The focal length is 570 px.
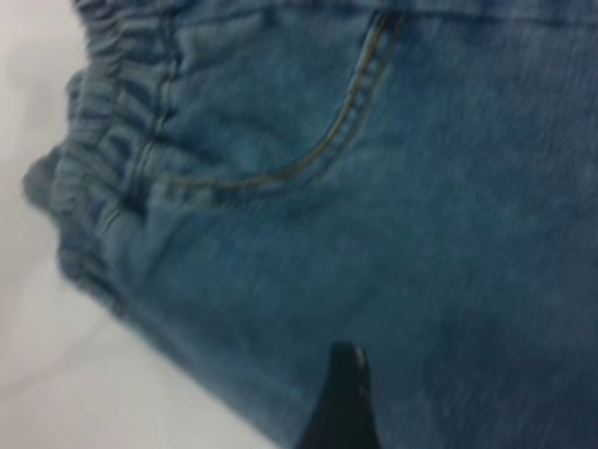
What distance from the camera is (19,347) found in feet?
1.108

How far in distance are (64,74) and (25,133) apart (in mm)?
49

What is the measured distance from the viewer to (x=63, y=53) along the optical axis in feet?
1.069

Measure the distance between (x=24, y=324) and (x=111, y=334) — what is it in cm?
7.9

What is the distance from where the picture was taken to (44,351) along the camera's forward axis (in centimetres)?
32.3

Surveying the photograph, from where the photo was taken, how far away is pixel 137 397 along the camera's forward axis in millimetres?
278

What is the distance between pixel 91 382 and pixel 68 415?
0.087 ft

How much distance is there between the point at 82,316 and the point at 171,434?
84mm

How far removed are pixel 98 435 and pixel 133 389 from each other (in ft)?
0.119

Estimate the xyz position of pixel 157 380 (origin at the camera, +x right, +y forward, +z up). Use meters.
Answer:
(-0.065, 0.271, -0.072)

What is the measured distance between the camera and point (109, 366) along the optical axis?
29.1 centimetres

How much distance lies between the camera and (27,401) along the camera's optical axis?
1.080 feet

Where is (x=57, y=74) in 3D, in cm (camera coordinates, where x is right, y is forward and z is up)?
(-13.5, 32.8, 8.9)

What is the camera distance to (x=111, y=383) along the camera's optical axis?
28.9 centimetres

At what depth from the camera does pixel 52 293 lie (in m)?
0.321

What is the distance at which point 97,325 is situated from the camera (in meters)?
0.298

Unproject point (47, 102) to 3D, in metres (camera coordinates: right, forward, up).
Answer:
(-0.143, 0.333, 0.074)
